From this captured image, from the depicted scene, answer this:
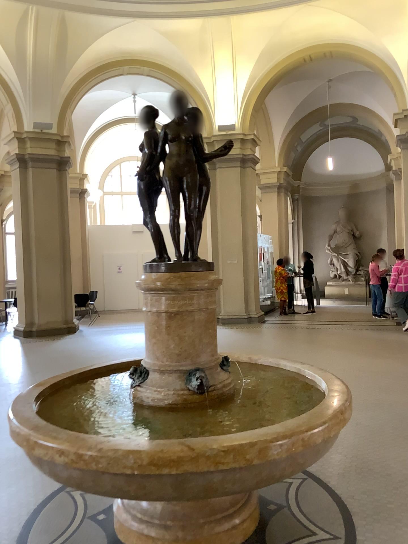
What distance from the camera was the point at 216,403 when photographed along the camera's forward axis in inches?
102

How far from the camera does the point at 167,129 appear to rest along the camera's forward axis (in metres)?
2.62

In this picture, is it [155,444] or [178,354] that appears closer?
[155,444]

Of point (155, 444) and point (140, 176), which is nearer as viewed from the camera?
point (155, 444)

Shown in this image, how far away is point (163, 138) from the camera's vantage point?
2.63 metres

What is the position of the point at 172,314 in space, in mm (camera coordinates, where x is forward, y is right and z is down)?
(2570, -186, 251)

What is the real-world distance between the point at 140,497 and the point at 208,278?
1.19 meters

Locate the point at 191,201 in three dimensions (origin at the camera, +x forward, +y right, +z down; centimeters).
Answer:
(264, -8, -40)

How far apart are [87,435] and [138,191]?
4.52 ft

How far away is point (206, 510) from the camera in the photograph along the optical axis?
2.47 meters

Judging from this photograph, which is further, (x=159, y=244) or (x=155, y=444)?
(x=159, y=244)

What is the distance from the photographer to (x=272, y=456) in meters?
1.93

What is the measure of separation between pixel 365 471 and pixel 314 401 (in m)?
1.33

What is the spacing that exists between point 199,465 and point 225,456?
0.11 metres

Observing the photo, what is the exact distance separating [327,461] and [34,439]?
2233 millimetres

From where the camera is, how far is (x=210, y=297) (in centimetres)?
266

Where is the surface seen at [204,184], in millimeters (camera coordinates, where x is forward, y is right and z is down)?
(2779, -5, -525)

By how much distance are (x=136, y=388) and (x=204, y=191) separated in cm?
124

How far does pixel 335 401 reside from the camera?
232 centimetres

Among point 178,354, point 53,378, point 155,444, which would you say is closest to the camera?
point 155,444

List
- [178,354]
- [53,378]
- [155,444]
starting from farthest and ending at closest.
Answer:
[53,378], [178,354], [155,444]

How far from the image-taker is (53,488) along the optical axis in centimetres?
315

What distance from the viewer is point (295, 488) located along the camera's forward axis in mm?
2932
